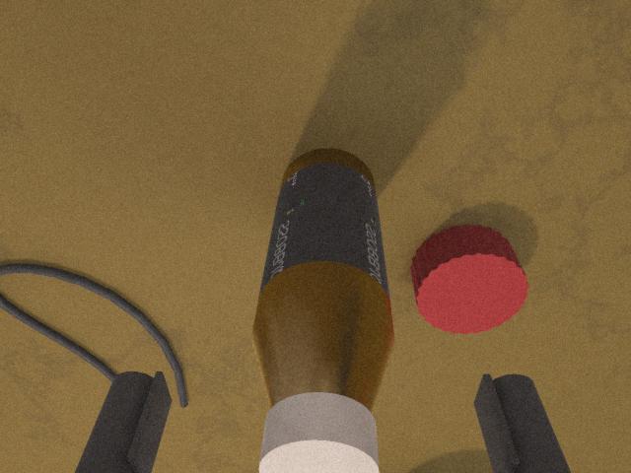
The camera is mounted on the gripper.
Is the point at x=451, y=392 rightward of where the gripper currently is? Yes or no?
Yes
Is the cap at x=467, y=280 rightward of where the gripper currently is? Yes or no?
Yes
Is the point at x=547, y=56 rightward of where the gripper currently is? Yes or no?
Yes
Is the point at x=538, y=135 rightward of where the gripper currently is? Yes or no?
Yes
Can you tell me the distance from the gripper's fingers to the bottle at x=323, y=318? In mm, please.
19
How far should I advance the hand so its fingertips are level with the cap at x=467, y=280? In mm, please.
95
